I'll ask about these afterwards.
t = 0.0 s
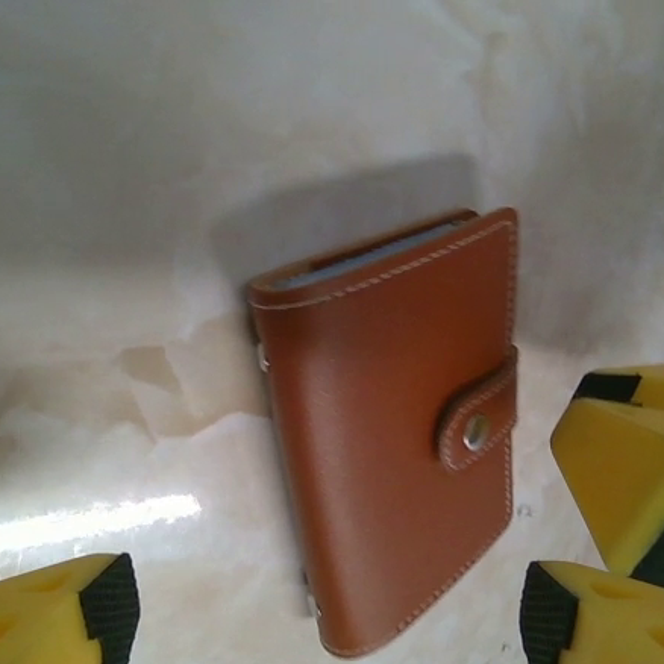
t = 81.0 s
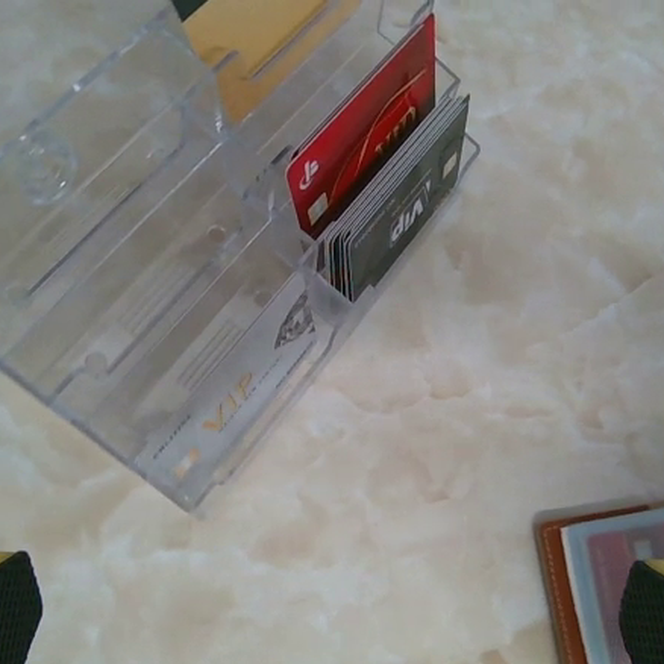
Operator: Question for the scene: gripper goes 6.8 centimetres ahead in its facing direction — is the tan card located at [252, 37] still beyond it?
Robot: Yes
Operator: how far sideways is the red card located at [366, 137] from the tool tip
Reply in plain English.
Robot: With respect to the gripper tips, the lateral displacement of the red card located at [366, 137] is 1.3 centimetres to the right.
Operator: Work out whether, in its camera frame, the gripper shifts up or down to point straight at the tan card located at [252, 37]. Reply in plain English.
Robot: In the camera picture, the vertical way to aim at the tan card located at [252, 37] is up.
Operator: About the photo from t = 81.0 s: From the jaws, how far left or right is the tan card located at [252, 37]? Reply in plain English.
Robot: The off-center distance of the tan card located at [252, 37] from the gripper centerline is 2.5 centimetres to the left.
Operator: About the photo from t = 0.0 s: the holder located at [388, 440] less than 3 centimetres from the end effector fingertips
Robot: No
